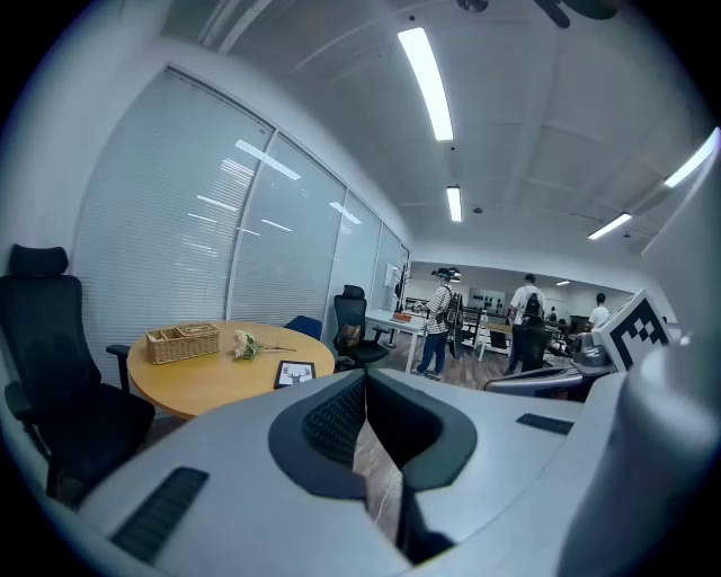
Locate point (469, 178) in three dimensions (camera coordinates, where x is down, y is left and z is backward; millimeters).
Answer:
(-2132, -2120, -2671)

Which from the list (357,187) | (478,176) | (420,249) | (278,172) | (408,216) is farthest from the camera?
(420,249)

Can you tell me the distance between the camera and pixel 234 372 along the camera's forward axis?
1.619 feet

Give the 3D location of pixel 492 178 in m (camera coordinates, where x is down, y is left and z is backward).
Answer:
(-2.086, -2.528, -2.444)

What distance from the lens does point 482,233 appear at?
3806 mm

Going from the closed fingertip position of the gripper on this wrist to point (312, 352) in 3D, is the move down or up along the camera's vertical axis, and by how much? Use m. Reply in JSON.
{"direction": "down", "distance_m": 0.297}

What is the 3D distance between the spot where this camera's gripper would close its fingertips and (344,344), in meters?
1.734

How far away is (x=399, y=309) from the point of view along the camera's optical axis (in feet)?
11.041

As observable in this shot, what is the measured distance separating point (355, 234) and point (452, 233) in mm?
3279

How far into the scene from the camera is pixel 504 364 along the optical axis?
2.680 meters

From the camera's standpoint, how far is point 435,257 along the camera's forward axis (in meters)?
4.410

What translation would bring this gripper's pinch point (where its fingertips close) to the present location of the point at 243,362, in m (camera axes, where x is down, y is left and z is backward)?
(0.255, 0.487, -0.468)

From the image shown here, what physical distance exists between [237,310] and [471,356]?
409.3 cm

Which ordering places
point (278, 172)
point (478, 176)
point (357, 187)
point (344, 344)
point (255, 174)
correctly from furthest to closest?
1. point (478, 176)
2. point (357, 187)
3. point (344, 344)
4. point (278, 172)
5. point (255, 174)

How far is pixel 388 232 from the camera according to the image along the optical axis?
315.8cm

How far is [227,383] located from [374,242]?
2626mm

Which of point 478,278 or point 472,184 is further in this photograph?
point 478,278

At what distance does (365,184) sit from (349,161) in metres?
0.444

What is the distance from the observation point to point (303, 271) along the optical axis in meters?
1.598

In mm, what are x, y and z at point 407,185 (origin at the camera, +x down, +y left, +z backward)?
(-2209, -997, -3302)

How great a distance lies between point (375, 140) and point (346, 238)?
1.830m

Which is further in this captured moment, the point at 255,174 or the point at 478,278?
the point at 478,278

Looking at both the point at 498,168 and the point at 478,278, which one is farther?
the point at 478,278

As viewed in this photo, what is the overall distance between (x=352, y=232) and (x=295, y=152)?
115.6cm

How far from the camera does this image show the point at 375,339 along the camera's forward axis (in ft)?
6.796

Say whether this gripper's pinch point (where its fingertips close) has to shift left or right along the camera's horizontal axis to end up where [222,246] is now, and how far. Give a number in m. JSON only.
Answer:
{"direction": "left", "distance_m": 0.947}

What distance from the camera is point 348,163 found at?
189.6 centimetres
